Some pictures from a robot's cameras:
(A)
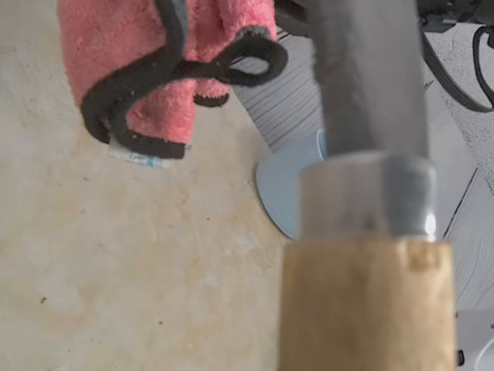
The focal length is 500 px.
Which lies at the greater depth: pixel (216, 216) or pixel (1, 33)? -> Pixel (216, 216)
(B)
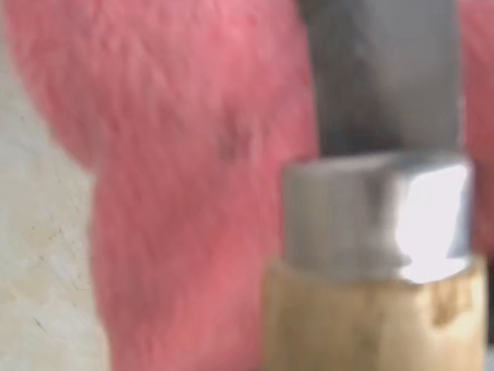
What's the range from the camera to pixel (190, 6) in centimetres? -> Approx. 7.6 cm
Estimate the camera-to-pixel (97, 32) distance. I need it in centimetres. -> Approx. 7.9 cm
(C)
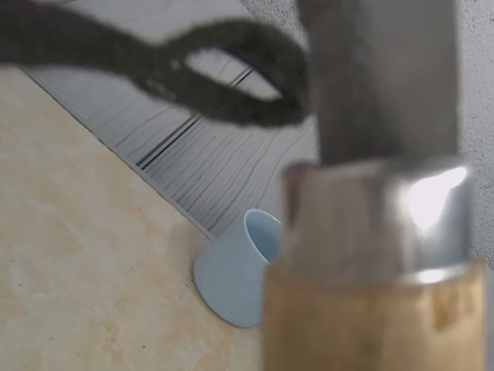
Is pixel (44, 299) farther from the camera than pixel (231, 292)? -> No
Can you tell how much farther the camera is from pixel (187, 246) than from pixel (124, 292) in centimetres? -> Approx. 10.4 cm
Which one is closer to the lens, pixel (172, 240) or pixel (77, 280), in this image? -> Pixel (77, 280)
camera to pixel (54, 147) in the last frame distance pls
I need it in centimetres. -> Approx. 56.1 cm
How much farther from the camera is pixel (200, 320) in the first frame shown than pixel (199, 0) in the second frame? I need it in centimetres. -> 33.4 cm
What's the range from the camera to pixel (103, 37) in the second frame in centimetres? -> Approx. 7.9 cm
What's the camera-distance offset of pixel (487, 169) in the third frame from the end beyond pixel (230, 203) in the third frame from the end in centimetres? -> Approx. 10.5 cm
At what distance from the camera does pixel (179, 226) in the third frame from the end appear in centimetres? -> Approx. 44.1 cm
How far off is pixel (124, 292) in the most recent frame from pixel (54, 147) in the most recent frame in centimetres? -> Approx. 16.6 cm
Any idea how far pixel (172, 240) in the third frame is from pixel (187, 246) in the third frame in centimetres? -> Approx. 2.0 cm
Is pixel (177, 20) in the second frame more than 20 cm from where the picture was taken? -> No
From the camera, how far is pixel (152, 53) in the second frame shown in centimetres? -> Approx. 7.8 cm
